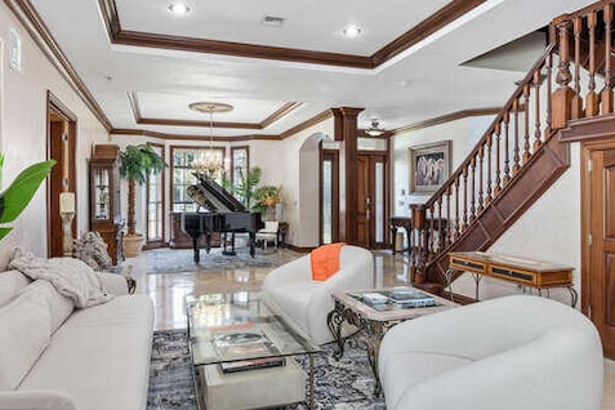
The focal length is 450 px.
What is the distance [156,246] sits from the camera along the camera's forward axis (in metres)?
9.93

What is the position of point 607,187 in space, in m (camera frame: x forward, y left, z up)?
(3.54, -2.29, 0.13)

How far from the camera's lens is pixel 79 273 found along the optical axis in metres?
3.21

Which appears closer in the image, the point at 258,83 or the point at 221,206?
the point at 258,83

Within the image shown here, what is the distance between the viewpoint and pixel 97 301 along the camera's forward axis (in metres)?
3.20

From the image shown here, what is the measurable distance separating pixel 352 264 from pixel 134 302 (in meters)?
1.74

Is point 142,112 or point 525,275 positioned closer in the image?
point 525,275

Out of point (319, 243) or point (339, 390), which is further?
point (319, 243)

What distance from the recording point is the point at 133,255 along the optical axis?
8414 mm

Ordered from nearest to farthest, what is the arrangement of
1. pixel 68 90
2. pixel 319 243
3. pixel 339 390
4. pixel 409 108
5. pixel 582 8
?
pixel 339 390 < pixel 582 8 < pixel 68 90 < pixel 409 108 < pixel 319 243

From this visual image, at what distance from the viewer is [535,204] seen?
13.7 ft

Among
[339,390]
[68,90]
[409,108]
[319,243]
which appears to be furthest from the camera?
[319,243]

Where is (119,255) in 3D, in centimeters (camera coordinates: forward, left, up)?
(740, 312, -84)

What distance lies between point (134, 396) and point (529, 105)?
4441 mm

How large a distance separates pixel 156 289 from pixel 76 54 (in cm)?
295

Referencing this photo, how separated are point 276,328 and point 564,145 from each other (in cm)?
285

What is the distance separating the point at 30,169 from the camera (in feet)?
3.86

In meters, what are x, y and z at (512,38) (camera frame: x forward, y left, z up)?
(4.04, -1.79, 1.46)

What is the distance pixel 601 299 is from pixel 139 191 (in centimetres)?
864

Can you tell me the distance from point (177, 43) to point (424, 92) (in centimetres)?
341

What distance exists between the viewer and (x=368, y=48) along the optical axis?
4.75 metres

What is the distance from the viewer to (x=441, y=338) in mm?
2318

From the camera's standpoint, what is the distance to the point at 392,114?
788 cm
